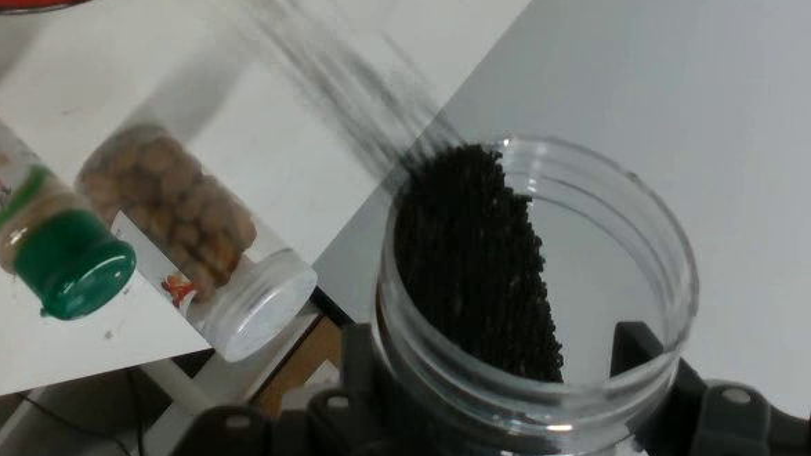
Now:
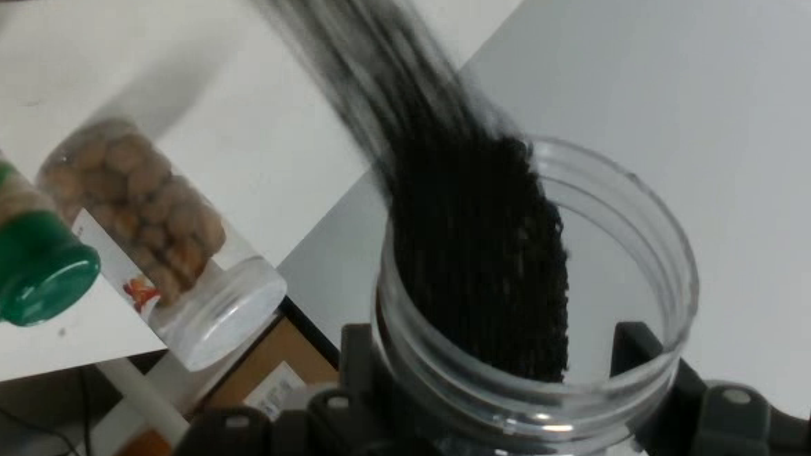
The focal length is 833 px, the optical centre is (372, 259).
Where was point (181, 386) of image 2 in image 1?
[228, 387]
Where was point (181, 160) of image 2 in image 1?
[210, 161]
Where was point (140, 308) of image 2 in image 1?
[178, 304]
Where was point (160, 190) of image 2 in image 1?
[192, 189]
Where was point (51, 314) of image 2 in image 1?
[92, 308]
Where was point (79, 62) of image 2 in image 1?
[108, 71]
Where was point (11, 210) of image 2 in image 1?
[50, 211]
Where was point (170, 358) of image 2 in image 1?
[214, 356]
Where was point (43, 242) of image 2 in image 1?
[81, 240]
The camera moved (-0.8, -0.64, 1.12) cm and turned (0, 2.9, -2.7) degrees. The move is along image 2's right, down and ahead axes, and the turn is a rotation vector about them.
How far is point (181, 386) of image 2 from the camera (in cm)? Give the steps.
In image 1: (228, 387)
Lens distortion: small
With the camera's turn undone = (228, 387) rotated by (0, -2.9, 2.7) degrees = (178, 380)
Disparity in y = 380 − 386 = -6 px, too small to triangulate
Depth by eye ≈ 129.9 cm
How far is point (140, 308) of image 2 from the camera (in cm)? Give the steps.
In image 1: (178, 304)
Lens distortion: small
With the camera's turn undone = (178, 304) rotated by (0, -2.9, 2.7) degrees = (131, 294)
Disparity in y = 294 − 308 = -14 px
Pixels from centre = 294 − 259 = 35 px
Depth = (focal length × move down − pixels from centre × move ahead) ÷ disparity = (833 × (-0.64) − 35 × 1.12) ÷ (-14) = (-533.12 − 39.2) ÷ (-14) = -572.32 ÷ (-14) = 40.9 cm
